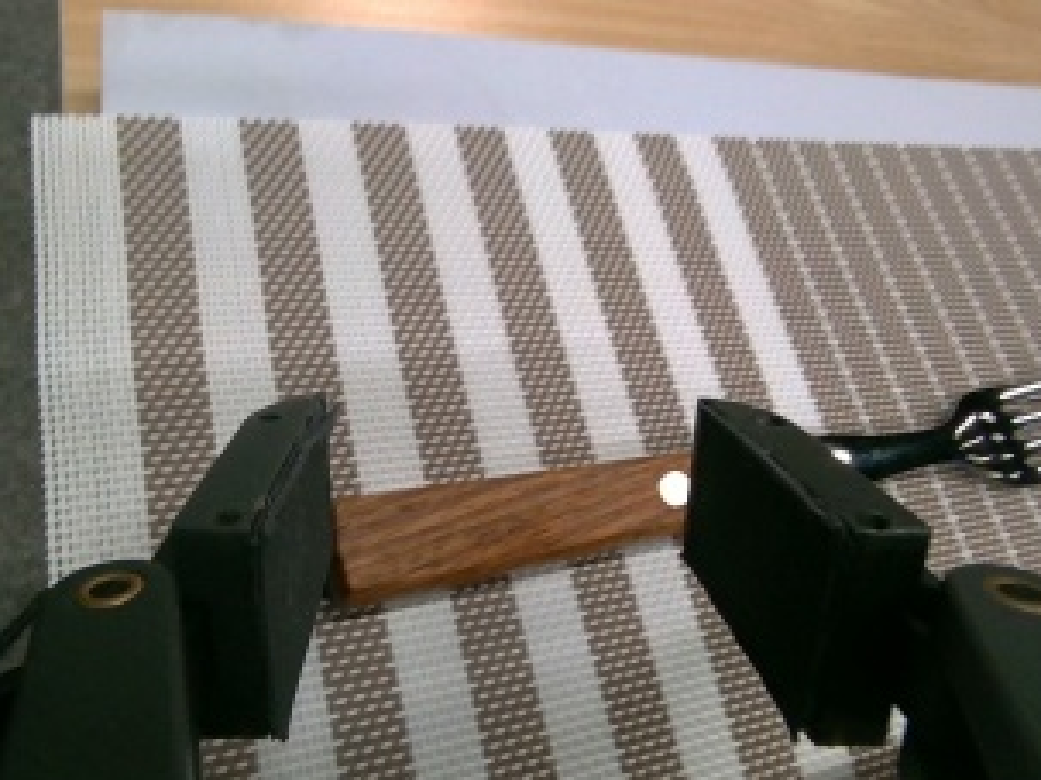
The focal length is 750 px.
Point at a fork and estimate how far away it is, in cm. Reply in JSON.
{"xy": [1001, 438], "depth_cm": 17.0}
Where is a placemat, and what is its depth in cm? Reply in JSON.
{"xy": [523, 283], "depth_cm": 15.4}
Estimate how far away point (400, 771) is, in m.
0.114
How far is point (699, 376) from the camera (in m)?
0.157
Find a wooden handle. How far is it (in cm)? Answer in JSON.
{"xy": [448, 534], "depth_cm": 11.9}
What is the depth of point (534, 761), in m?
0.120
